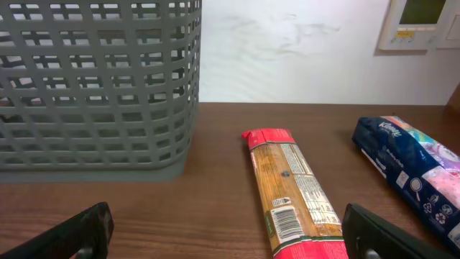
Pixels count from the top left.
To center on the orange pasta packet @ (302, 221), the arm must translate right.
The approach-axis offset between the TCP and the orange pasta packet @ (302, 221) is 4.7 inches.
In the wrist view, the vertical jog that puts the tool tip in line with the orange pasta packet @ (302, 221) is 5.0 inches down.
